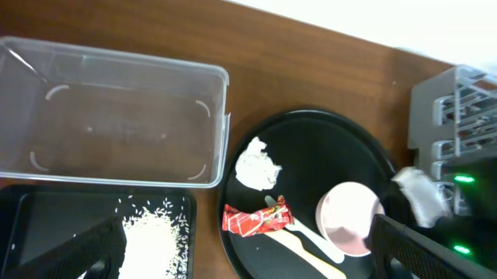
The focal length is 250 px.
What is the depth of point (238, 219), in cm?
39.8
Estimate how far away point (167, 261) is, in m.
0.390
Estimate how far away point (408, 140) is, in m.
0.550
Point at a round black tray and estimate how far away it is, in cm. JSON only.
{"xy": [327, 152], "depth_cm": 50.0}
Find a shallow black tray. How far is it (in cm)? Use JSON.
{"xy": [49, 213], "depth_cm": 37.5}
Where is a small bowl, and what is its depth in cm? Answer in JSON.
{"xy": [349, 205], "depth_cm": 46.8}
